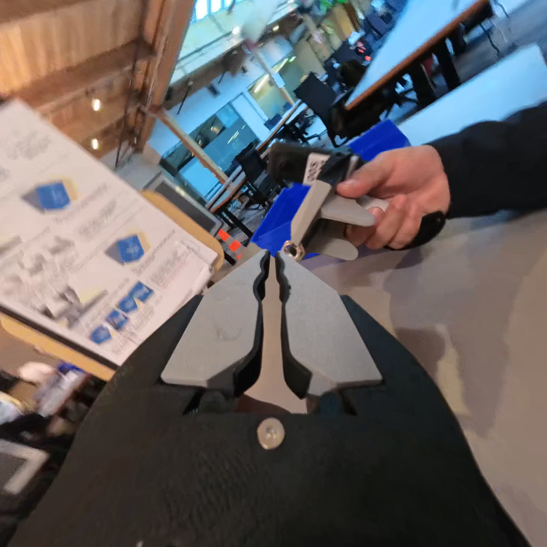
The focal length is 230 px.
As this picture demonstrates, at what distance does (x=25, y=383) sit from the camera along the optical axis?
7.880 feet

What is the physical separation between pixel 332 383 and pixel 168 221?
1.696ft

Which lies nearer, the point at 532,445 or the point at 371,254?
the point at 532,445

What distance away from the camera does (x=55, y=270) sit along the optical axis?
38.8 cm

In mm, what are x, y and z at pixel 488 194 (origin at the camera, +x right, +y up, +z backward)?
(216, 79, -230)

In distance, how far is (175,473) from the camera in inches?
1.73

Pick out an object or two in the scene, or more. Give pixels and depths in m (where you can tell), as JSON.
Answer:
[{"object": "printed instruction sheet", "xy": [89, 236], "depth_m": 0.421}, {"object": "nut", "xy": [293, 251]}]

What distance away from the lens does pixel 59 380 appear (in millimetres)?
2070

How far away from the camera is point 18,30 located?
2552 millimetres

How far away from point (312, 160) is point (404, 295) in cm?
19.6

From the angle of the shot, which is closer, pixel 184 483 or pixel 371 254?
pixel 184 483

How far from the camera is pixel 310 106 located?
2.080m

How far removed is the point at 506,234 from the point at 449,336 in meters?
0.131

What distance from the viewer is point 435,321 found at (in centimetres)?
23.6

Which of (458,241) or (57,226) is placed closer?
(458,241)

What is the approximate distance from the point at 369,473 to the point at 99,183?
57.5 cm

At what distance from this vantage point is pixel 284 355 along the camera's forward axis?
7.4 centimetres

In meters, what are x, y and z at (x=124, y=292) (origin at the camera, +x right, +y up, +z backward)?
(-0.279, -0.036, -0.430)
